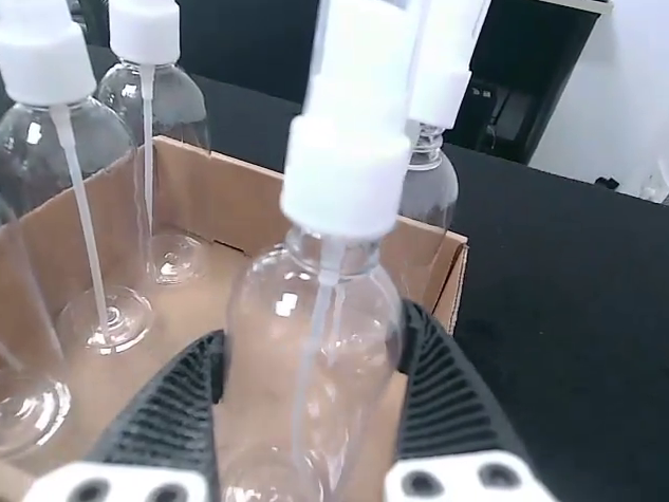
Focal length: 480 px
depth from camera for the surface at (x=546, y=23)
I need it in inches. 49 in
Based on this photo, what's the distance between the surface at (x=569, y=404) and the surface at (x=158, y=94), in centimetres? 20 cm
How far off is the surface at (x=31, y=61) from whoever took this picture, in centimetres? 12 cm
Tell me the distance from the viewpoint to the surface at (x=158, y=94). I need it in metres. 0.17 m
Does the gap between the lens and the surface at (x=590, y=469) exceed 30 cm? no
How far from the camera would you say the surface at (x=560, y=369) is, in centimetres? 21 cm
